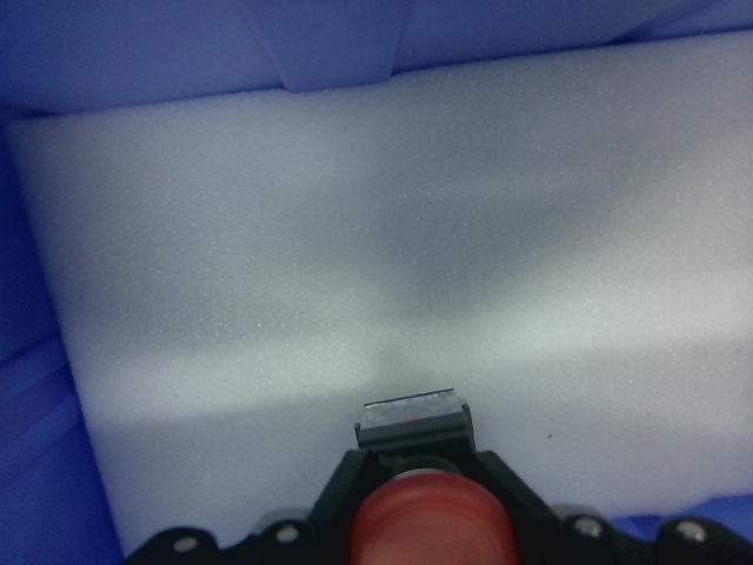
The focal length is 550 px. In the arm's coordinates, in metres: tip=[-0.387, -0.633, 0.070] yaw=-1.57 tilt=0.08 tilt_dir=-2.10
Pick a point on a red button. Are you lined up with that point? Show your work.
Red button: pixel (432, 518)
Going straight down, the gripper lands at: (404, 425)
Error right in the image ≈ -0.003 m
Error up in the image ≈ 0.015 m, ignoring height (the point only appears below the landing spot because of the viewpoint)
Image right, in the arm's axes = (cos(yaw), sin(yaw)) = (cos(-1.57), sin(-1.57)) = (0.001, -1.000)
Image up, in the arm's axes = (-sin(yaw), cos(yaw)) = (1.000, 0.001)
Move = error right * image right + error up * image up = -0.003 * (0.001, -1.000) + 0.015 * (1.000, 0.001) = (0.015, 0.003) m
Goal = tip + move = (-0.387, -0.633) + (0.015, 0.003) = (-0.372, -0.630) m
Length of the move = sqrt(0.015^2 + 0.003^2) = 0.015 m
Lined up (within 0.02 m)? 0.015 < 0.02, so yes
